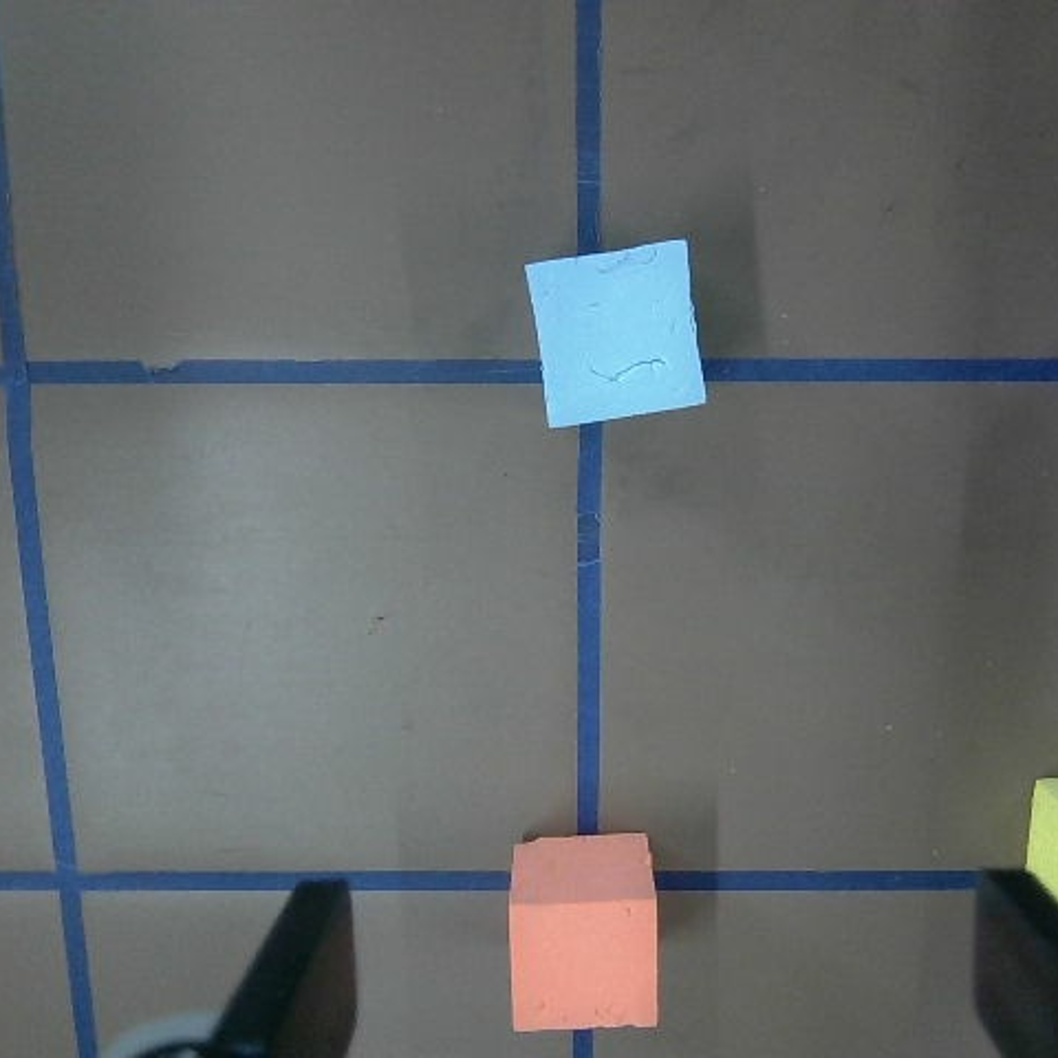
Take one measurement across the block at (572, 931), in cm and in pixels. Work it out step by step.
Real size ≈ 5.9 cm
Endpoints: (509, 934), (655, 929)
Apparent size = √((655 − 509)² + (934 − 929)²) = 146 px
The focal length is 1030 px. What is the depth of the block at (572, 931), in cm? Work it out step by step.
Distance = focal length × real size ÷ apparent size = 1030 × 5.9 ÷ 146 = 41.6 cm
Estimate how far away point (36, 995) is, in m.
0.49
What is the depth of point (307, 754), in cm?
46.9
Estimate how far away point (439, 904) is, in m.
0.48
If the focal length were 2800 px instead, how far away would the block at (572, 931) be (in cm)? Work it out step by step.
Distance = focal length × real size ÷ apparent size = 2800 × 5.9 ÷ 146 = 113.2 cm
